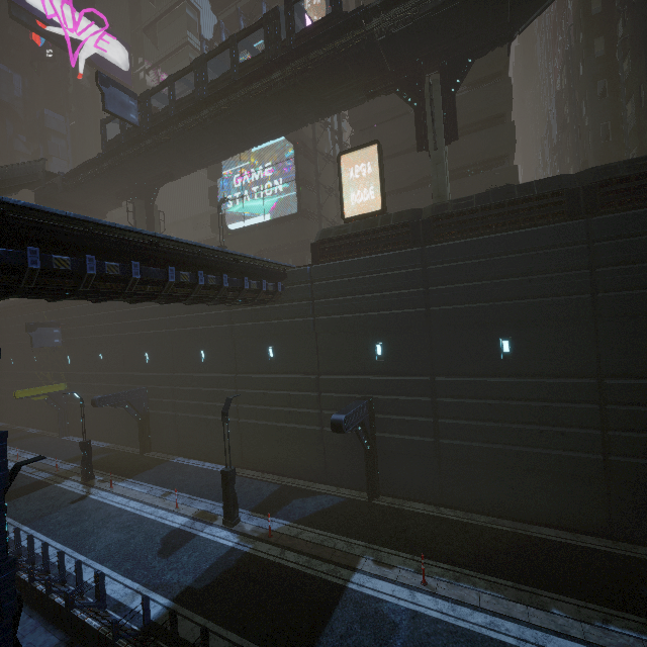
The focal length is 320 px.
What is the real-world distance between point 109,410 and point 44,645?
2026 centimetres

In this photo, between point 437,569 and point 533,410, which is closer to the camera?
point 437,569

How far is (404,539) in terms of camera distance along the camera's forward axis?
1280cm

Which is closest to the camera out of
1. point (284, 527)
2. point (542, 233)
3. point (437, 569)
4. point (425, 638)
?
point (425, 638)

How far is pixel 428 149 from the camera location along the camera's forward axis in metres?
18.3

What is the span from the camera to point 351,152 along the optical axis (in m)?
18.0

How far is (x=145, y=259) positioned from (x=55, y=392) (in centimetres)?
2720

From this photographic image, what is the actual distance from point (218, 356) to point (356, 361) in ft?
31.8

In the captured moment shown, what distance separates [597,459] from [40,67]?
94.4m

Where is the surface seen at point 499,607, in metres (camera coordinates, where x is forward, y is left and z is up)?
(9.54, -5.20, -8.36)

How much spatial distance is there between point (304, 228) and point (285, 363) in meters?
15.8

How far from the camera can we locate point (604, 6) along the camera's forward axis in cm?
2247

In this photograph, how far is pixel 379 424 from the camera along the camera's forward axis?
16.0m

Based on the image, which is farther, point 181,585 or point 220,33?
point 220,33

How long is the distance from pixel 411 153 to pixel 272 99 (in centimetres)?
1125

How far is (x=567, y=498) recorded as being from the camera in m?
12.7

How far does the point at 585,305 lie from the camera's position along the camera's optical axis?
12.1 metres

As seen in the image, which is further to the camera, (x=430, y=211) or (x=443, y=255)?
(x=430, y=211)

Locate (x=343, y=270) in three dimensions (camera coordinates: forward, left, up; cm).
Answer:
(1664, -101, 273)

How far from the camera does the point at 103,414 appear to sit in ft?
90.0

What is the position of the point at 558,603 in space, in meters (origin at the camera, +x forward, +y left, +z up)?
(9.56, -6.95, -8.26)

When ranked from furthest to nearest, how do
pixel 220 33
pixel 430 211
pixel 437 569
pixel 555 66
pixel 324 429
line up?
pixel 555 66 > pixel 220 33 > pixel 324 429 > pixel 430 211 > pixel 437 569

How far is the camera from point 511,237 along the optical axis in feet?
43.0
